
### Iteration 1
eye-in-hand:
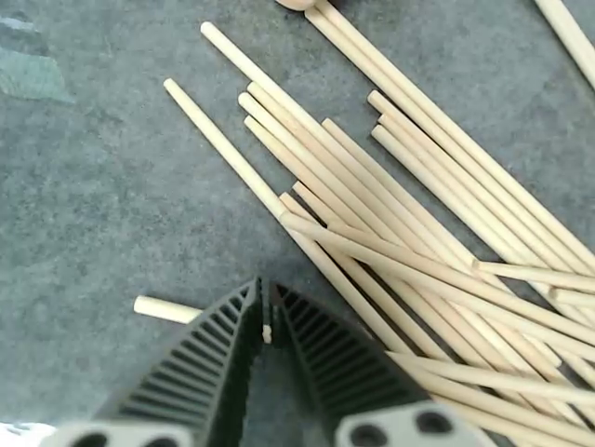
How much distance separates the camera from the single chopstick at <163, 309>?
14.2 centimetres
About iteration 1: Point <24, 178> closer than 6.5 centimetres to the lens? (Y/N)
N

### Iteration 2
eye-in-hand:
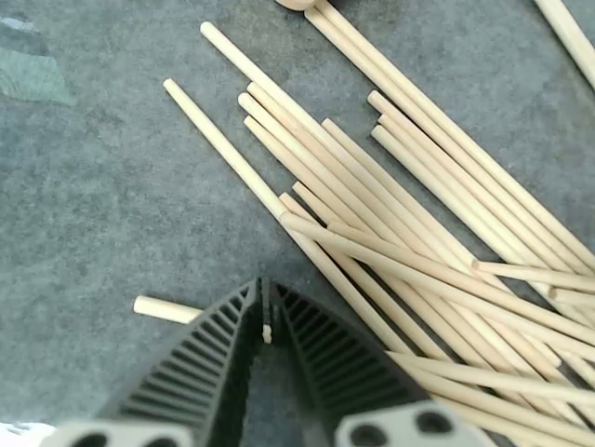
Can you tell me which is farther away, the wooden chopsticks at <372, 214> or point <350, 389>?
The wooden chopsticks at <372, 214>
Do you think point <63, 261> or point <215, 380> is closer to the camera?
Point <215, 380>
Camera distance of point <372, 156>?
17.4 centimetres
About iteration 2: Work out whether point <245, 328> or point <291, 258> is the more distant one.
Point <291, 258>
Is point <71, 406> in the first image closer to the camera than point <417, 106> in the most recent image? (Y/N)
Y
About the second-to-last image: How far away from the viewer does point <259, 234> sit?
15.8 centimetres
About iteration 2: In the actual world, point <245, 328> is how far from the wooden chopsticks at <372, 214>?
7.7 centimetres
